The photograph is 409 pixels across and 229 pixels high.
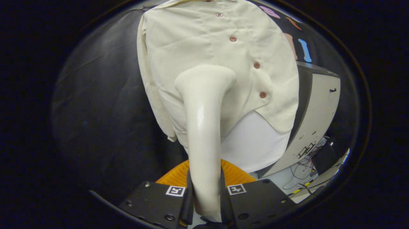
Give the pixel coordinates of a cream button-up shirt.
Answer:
(197, 34)

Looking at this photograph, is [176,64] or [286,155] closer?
[176,64]

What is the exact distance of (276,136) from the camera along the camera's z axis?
0.246 metres

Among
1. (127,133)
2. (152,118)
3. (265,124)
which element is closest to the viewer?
(265,124)

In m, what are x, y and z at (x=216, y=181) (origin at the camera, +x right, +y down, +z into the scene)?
(0.009, 0.076, 0.090)

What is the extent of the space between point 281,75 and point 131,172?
59.5 cm

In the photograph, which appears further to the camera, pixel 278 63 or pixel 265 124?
pixel 265 124

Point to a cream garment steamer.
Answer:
[203, 127]

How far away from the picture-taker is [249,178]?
0.084m

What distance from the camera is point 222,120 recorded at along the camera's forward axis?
0.230 m

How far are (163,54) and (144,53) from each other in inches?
2.27

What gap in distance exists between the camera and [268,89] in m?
0.186

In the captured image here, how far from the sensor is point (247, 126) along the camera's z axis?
0.239 m

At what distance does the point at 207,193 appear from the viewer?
83mm

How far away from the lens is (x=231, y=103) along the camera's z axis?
0.693 feet

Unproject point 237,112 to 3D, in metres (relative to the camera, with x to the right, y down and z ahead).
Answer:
(0.064, -0.016, 0.220)

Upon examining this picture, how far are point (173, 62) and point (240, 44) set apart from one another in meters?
0.140

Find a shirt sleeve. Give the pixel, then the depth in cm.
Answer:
(153, 95), 22.2 cm

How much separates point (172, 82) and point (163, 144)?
31.3cm

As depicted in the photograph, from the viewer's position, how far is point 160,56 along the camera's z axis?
0.526 ft

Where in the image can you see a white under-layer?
(255, 143)
